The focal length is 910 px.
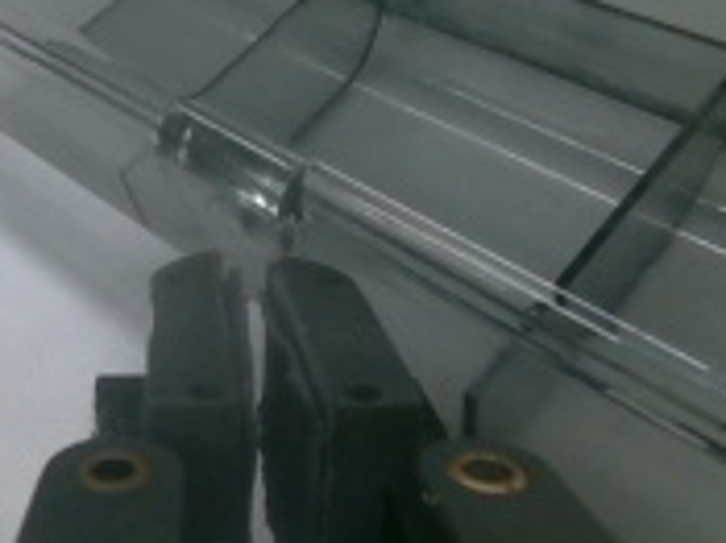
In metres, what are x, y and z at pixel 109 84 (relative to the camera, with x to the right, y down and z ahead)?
(-0.029, -0.021, 0.100)

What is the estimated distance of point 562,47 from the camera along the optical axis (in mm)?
151

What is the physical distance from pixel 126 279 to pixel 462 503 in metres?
0.095

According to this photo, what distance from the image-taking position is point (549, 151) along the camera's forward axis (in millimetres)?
152

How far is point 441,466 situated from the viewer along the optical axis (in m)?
0.069

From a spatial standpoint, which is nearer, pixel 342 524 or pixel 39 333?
pixel 342 524

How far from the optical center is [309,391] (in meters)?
0.075

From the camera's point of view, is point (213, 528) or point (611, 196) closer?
point (213, 528)

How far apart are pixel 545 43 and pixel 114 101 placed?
0.081 metres

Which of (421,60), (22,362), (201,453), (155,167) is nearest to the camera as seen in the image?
(201,453)

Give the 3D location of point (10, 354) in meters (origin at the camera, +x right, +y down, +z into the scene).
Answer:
(-0.058, 0.014, 0.141)

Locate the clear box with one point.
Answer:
(533, 47)

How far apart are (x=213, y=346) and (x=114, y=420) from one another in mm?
12

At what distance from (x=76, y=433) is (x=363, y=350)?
7.0cm

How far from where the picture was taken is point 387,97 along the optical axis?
0.162 metres

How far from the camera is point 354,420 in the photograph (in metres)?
0.070

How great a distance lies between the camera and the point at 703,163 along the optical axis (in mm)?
138

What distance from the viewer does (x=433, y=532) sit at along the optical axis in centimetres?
6.5
